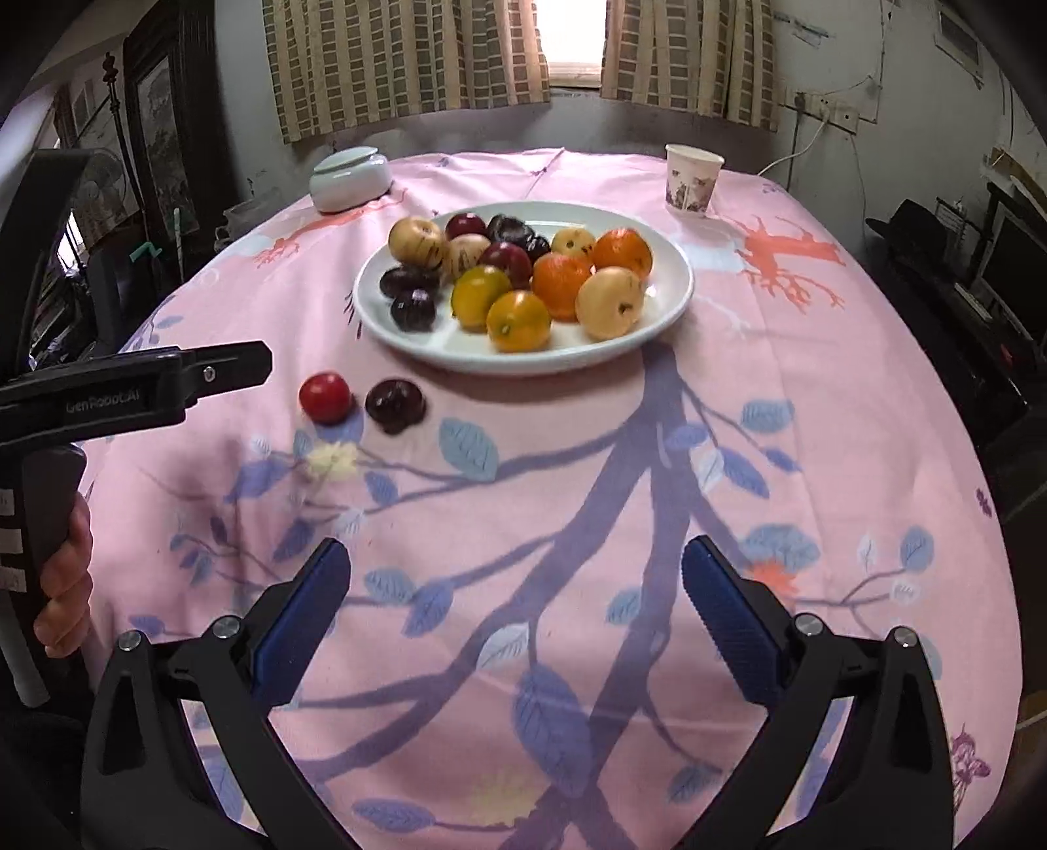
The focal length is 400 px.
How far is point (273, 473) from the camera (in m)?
0.203
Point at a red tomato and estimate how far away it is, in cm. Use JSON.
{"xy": [325, 397], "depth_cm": 21.5}
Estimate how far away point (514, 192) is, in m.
0.480
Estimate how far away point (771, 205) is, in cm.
43.2
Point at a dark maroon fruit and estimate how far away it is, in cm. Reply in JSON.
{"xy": [394, 403], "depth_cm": 21.1}
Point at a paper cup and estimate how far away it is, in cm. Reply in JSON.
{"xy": [692, 175], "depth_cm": 36.5}
